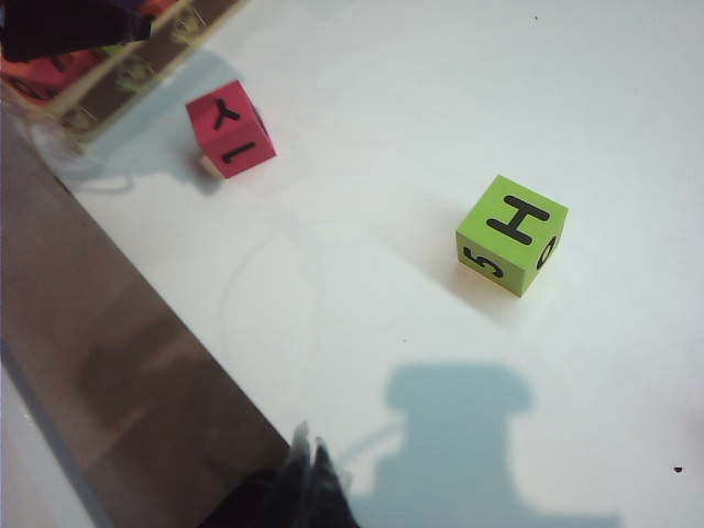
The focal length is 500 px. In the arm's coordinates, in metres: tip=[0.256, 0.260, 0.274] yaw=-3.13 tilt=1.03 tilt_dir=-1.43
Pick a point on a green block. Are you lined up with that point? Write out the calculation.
Green block: at (509, 233)
Going straight down, the gripper lands at: (427, 498)
Error right in the picture ≈ 0.063 m
Error up in the picture ≈ 0.151 m
Picture right, in the arm's axes = (cos(yaw), sin(yaw)) = (cos(-3.13), sin(-3.13)) = (-1.000, -0.012)
Picture up, in the arm's axes = (-sin(yaw), cos(yaw)) = (0.012, -1.000)
Move = error right × picture right + error up × picture up = 0.063 × (-1.000, -0.012) + 0.151 × (0.012, -1.000) = (-0.061, -0.152) m
Goal = tip + move = (0.256, 0.260) + (-0.061, -0.152) = (0.195, 0.108) m
Distance to move = √((-0.061)² + (-0.152)²) = 0.164 m
Lined up (within 0.02 m)? 0.164 ≥ 0.02, so no
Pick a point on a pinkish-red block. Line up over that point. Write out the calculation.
Pinkish-red block: at (228, 127)
Going straight down, the gripper lands at: (427, 498)
Error right in the picture ≈ -0.145 m
Error up in the picture ≈ 0.268 m
Picture right, in the arm's axes = (cos(yaw), sin(yaw)) = (cos(-3.13), sin(-3.13)) = (-1.000, -0.012)
Picture up, in the arm's axes = (-sin(yaw), cos(yaw)) = (0.012, -1.000)
Move = error right × picture right + error up × picture up = -0.145 × (-1.000, -0.012) + 0.268 × (0.012, -1.000) = (0.148, -0.266) m
Goal = tip + move = (0.256, 0.260) + (0.148, -0.266) = (0.404, -0.006) m
Distance to move = √(0.148² + (-0.266)²) = 0.304 m
Lined up to begin with (within 0.02 m)? 0.304 ≥ 0.02, so no
